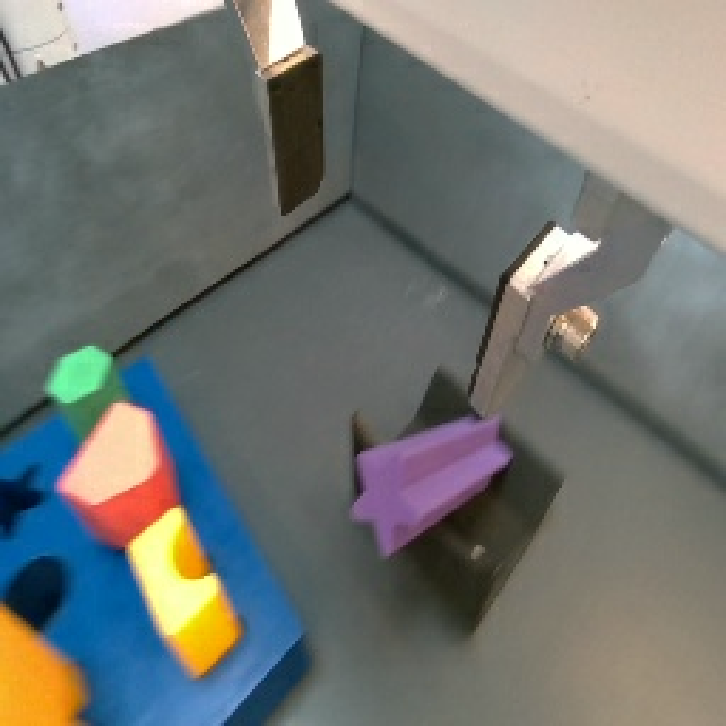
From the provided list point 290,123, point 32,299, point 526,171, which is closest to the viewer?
point 290,123

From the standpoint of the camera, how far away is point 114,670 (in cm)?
24.9

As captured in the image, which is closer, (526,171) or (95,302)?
(95,302)

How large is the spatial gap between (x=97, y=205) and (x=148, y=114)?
0.299 ft

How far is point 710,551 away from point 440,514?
234 millimetres

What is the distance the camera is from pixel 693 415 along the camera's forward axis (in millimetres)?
374

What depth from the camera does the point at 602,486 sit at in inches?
14.30

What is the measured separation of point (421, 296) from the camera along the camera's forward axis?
49.1cm

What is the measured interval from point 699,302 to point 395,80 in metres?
0.38

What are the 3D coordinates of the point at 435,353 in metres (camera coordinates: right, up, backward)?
(0.081, 0.010, -0.445)

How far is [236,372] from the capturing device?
43.5cm

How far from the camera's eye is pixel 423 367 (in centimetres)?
43.6

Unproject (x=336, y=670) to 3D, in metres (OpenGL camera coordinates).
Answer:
(-0.012, -0.152, -0.294)

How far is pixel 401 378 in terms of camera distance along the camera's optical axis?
42.9 cm

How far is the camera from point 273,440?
1.288 feet

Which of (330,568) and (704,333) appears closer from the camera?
(330,568)

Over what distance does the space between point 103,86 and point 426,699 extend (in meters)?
0.50

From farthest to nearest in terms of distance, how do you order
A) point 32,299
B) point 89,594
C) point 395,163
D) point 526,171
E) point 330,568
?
1. point 395,163
2. point 526,171
3. point 32,299
4. point 330,568
5. point 89,594

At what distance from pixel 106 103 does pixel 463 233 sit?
38.7cm

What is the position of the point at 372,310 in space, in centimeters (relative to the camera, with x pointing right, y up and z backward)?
(2.0, 4.5, -48.0)

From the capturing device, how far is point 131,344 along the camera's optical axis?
17.99 inches

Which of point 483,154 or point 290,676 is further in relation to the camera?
point 483,154

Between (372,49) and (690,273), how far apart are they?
0.42m
